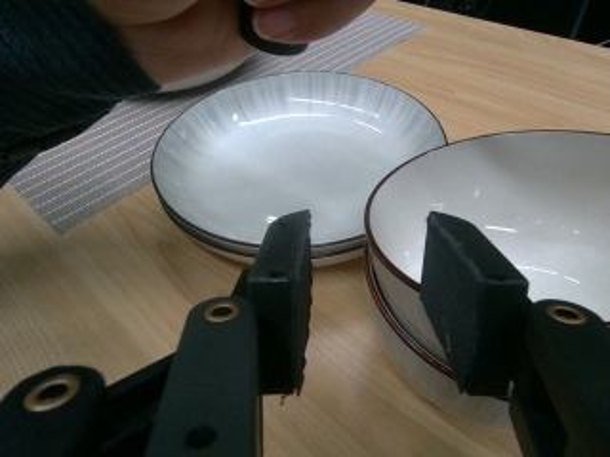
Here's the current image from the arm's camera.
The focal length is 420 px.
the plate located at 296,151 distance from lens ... 0.298 meters.
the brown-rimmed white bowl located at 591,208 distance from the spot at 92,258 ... 0.260 meters.
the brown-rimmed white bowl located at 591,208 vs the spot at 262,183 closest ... The brown-rimmed white bowl located at 591,208.
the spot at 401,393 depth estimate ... 0.182 meters.
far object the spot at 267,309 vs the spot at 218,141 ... The spot at 218,141.
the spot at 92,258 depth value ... 0.254 meters.
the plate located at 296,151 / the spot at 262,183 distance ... 0.040 meters.
